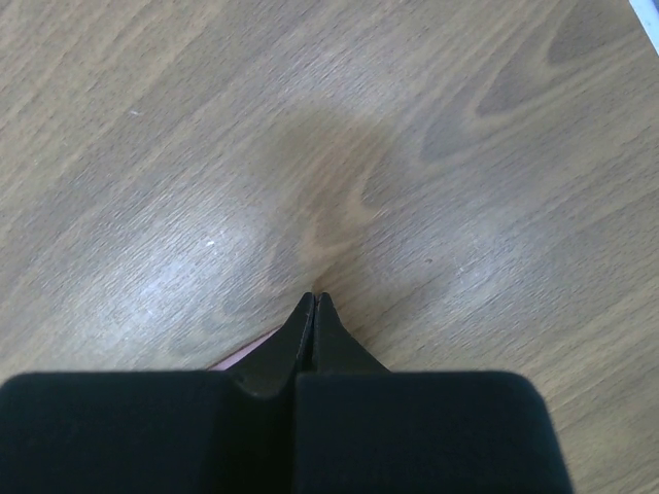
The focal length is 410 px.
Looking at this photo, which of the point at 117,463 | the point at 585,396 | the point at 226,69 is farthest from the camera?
the point at 585,396

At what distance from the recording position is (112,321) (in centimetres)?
15.7

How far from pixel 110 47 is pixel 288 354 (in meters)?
0.121

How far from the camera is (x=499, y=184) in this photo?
14.3 cm

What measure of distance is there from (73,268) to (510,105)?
169 millimetres

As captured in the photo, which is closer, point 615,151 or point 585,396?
point 615,151

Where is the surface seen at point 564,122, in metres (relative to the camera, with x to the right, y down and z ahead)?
(0.080, -0.043, 0.137)

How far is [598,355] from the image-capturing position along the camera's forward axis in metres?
0.156

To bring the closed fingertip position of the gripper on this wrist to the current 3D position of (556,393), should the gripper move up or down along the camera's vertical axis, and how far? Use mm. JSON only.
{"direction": "down", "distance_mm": 38}

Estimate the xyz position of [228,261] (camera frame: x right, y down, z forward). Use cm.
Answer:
(-3.9, 0.5, 15.1)

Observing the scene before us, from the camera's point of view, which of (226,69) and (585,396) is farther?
(585,396)

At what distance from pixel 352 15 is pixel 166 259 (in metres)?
0.108

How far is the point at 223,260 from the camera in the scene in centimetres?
15.1

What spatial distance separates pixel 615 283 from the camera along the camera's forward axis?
0.150m

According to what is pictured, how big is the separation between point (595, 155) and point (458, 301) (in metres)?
0.070

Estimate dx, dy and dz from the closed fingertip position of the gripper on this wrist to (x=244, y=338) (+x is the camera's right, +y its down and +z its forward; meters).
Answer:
(-0.028, 0.015, 0.008)

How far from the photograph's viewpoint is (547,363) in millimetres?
158

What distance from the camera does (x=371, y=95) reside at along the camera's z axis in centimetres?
13.7

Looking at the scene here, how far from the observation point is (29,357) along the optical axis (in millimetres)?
161

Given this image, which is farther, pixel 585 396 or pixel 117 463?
pixel 585 396

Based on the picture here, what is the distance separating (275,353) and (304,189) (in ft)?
0.227

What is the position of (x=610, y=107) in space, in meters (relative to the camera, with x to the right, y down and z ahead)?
(0.095, -0.048, 0.136)

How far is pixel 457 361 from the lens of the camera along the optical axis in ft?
0.519

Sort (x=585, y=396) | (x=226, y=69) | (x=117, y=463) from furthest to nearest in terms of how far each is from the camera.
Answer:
1. (x=585, y=396)
2. (x=226, y=69)
3. (x=117, y=463)

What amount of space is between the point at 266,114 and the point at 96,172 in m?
0.065

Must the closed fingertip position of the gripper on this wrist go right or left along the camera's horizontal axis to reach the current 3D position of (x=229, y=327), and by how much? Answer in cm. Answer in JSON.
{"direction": "left", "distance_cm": 3.4}

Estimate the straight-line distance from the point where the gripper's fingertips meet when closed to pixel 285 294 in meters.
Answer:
0.012
